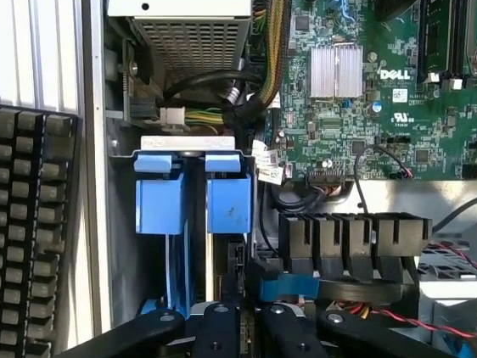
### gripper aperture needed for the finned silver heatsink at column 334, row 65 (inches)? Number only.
1.7

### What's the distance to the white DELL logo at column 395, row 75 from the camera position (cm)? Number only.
29.1

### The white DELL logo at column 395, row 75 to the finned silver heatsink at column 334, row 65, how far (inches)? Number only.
2.3

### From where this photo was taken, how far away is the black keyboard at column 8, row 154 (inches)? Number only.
11.1

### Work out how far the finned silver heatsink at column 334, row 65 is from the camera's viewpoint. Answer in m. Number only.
0.282

